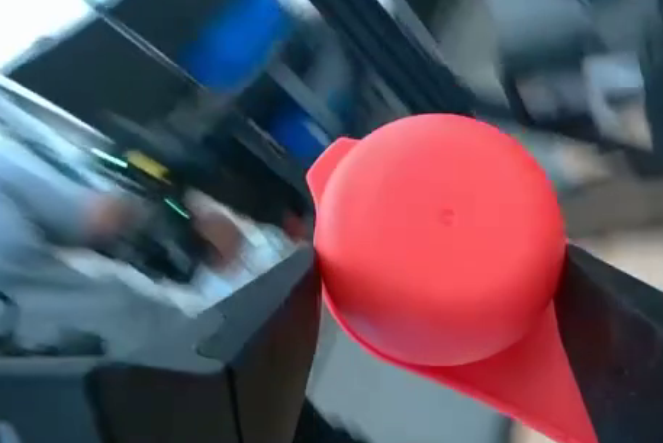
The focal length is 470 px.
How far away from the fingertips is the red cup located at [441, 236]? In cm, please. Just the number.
2
